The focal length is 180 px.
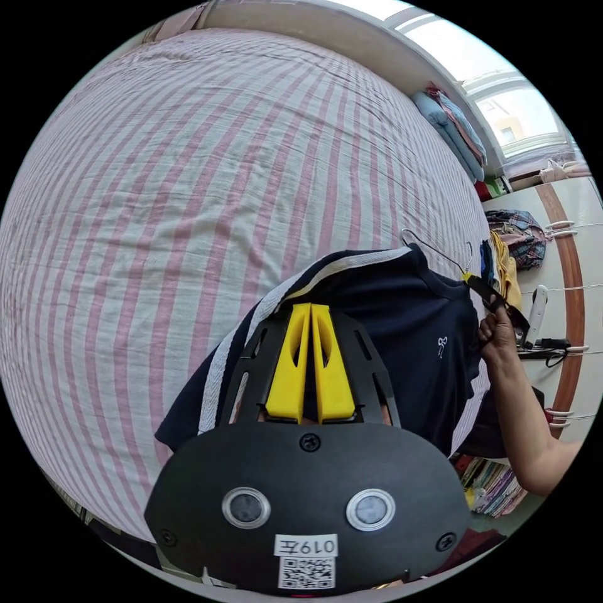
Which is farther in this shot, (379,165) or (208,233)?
(379,165)

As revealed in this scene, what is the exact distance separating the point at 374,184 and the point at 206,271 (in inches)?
9.17

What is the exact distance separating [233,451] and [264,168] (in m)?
0.21

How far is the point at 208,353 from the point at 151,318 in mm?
53

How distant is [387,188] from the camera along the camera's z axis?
0.684 feet

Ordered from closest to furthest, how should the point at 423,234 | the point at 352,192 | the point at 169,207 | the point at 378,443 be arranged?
the point at 378,443 → the point at 169,207 → the point at 352,192 → the point at 423,234

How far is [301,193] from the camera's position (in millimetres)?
158

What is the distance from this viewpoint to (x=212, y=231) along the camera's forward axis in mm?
124

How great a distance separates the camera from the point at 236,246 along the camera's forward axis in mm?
132

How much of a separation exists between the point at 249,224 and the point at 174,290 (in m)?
0.08

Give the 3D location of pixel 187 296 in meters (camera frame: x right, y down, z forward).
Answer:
(-0.088, -0.008, 0.116)

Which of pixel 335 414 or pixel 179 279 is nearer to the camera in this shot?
pixel 335 414

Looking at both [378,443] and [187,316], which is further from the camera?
[187,316]

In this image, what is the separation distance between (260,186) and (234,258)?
2.98 inches

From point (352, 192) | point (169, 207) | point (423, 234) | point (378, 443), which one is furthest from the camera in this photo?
point (423, 234)

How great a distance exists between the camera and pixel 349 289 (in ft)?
0.55

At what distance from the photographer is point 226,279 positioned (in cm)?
12.9

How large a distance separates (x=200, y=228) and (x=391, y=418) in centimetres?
17.1

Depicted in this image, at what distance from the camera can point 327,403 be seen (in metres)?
0.06

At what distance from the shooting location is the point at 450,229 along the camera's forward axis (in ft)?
0.97

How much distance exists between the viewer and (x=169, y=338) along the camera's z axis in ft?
0.35

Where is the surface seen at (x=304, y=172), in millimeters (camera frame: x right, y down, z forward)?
(0, -145, 159)

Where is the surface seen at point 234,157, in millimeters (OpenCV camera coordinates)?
(-69, -145, 128)
